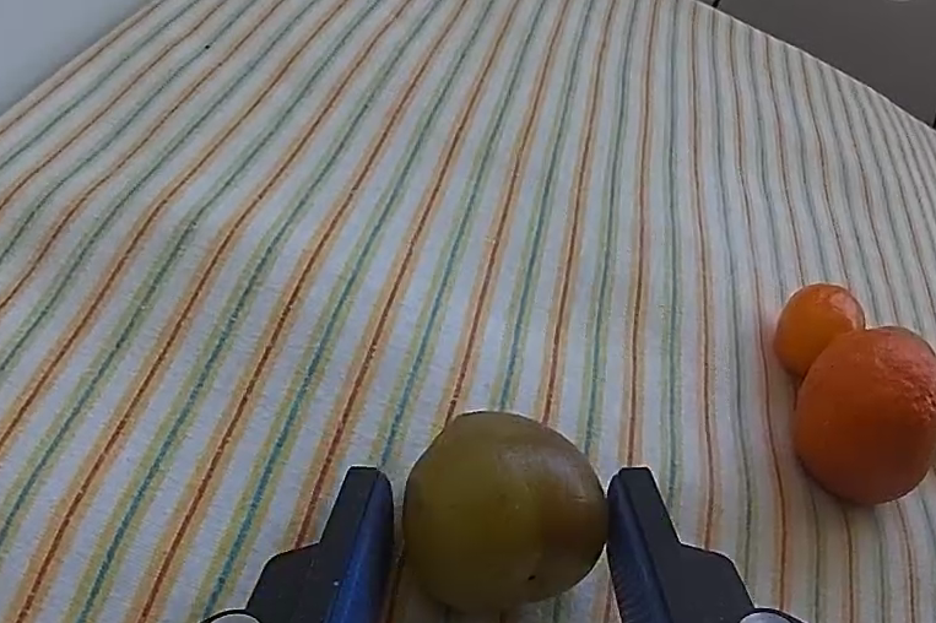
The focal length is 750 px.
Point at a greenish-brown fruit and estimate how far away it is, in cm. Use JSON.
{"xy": [506, 509], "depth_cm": 10.2}
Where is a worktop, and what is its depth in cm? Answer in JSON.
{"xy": [269, 217], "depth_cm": 16.1}
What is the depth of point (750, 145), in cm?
25.3
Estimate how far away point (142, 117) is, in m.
0.173
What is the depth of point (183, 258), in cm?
14.6
